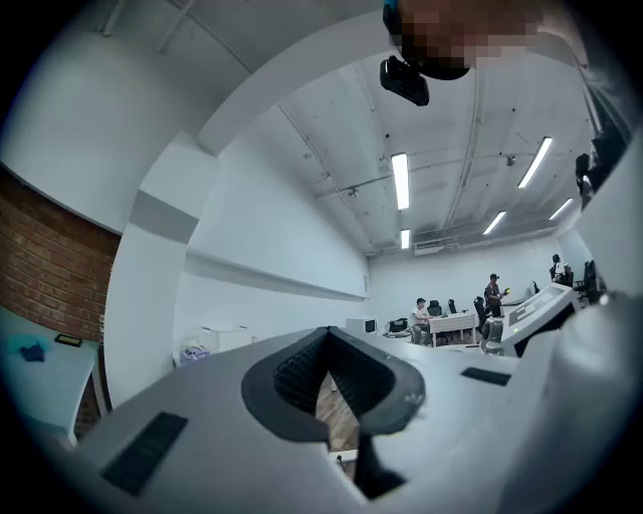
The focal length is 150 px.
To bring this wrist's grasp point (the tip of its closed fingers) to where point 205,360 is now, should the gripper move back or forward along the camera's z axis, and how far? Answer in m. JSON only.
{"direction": "back", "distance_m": 0.056}

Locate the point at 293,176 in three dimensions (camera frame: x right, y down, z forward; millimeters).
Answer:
(-443, -1178, 2091)

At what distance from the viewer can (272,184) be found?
1.652 m

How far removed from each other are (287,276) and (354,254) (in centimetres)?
275.8

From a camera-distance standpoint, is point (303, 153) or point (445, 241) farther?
point (445, 241)

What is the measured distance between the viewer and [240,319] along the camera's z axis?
1200 millimetres

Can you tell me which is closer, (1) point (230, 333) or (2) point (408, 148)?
(1) point (230, 333)

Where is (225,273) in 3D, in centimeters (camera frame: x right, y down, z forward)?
(-84.1, 16.0, 116.6)

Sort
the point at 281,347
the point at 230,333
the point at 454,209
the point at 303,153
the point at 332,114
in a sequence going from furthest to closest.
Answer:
the point at 454,209 → the point at 303,153 → the point at 332,114 → the point at 230,333 → the point at 281,347

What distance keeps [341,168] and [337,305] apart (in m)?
2.541

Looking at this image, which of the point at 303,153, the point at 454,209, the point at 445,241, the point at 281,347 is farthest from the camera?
the point at 445,241

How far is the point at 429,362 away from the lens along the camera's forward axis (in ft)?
0.177

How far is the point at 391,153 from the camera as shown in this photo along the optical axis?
2.036 meters

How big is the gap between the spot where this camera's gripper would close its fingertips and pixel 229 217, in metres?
1.318

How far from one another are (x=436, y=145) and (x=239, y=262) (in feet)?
10.277

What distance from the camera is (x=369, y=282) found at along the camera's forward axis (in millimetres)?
5247

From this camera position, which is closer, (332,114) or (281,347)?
(281,347)

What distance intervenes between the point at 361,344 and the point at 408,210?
13.493 feet

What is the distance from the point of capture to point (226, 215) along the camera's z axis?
1088 mm

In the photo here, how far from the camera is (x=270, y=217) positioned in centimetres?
155.8

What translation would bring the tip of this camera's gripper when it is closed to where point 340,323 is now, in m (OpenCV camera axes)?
(0.330, 1.369, 2.848)

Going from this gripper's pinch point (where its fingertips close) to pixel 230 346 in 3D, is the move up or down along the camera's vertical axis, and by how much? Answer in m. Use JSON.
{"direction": "down", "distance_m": 0.537}

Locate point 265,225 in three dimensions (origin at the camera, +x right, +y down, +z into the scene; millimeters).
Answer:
(-591, -303, 1477)

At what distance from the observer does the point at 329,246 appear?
275.4cm

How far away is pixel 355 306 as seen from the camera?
3916 millimetres

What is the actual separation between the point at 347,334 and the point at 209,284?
1.319 metres

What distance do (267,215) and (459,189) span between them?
12.322ft
